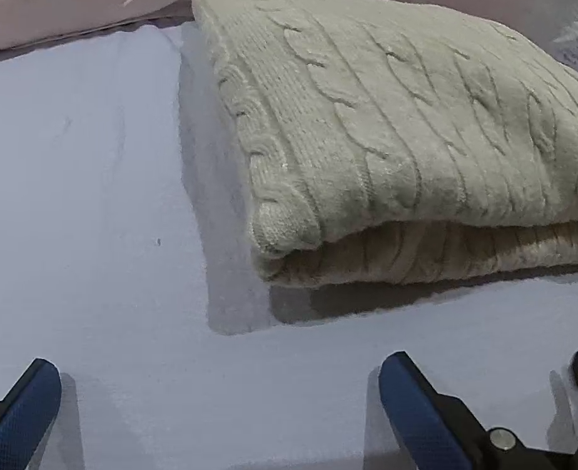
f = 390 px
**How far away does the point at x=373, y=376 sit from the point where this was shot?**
11.0cm or so.

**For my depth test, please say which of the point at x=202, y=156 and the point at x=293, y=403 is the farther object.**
That would be the point at x=202, y=156.

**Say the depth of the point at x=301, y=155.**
9.2cm.

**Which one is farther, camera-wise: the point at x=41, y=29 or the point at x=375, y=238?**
The point at x=41, y=29 is further away.

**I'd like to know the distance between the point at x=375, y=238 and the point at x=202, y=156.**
Looks like 8.5cm.

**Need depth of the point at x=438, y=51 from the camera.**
Depth: 12.6cm.

